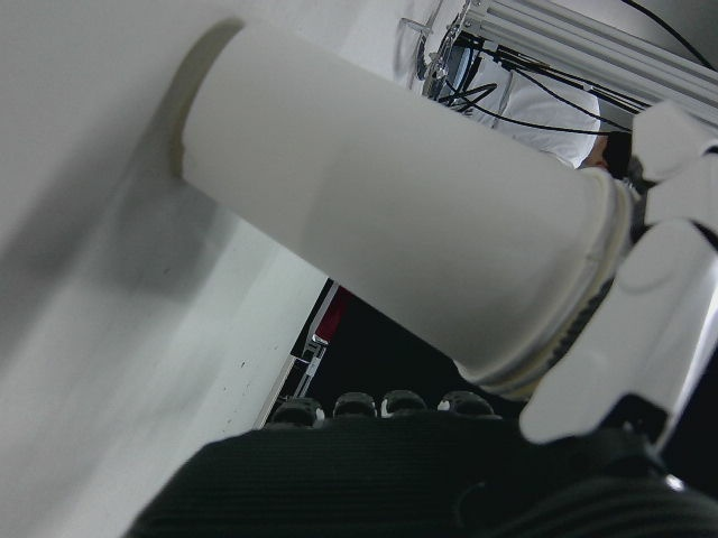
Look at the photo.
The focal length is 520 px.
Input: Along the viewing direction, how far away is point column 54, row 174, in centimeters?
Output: 11.1 centimeters.
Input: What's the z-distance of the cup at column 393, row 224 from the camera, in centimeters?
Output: 13.3 centimeters.
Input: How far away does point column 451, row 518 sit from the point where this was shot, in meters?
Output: 0.075 meters.
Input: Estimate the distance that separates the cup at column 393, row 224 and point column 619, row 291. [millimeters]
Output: 60 millimeters.
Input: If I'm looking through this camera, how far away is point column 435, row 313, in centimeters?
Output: 13.8 centimeters.
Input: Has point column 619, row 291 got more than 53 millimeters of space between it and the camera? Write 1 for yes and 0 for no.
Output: 1
